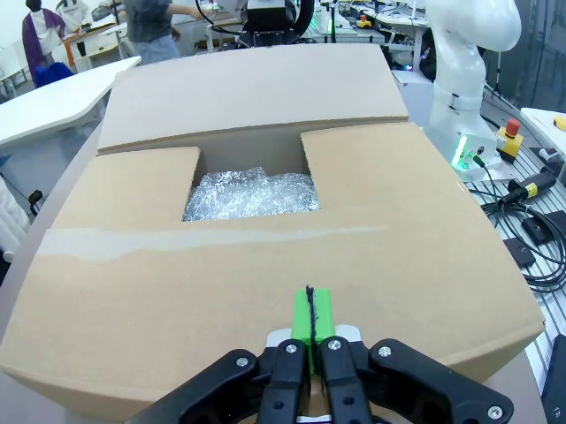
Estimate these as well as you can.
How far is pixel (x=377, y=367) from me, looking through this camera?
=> 3.6 inches.
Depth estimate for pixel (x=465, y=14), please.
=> 16.6 inches.
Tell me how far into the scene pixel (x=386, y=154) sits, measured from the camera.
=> 10.6 inches.
